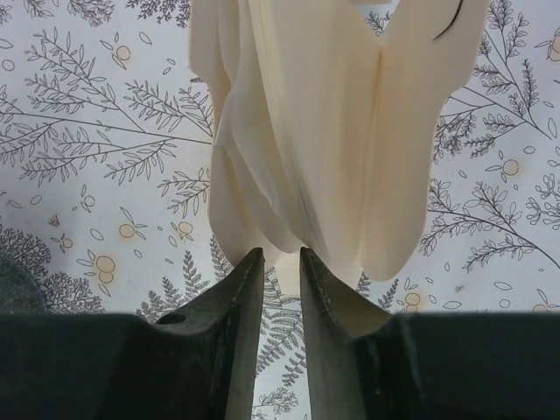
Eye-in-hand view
range to the spot at pixel (291, 315): 20cm
the spot at pixel (510, 164) distance to camera: 19cm
the spot at pixel (268, 290) distance to camera: 20cm
the spot at pixel (257, 157) observed depth: 13cm
range to the spot at pixel (34, 117): 19cm
